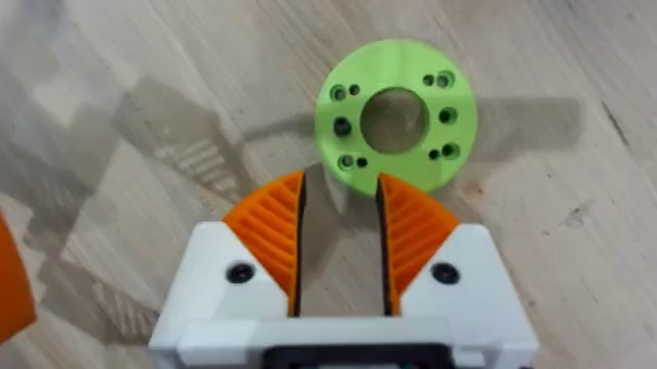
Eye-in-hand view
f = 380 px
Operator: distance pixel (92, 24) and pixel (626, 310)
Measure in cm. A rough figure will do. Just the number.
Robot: 37
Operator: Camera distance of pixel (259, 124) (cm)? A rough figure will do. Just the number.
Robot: 23
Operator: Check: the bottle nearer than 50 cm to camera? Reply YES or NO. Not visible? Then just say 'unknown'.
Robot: unknown
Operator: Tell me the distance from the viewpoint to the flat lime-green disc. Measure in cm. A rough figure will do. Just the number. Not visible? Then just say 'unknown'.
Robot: 22
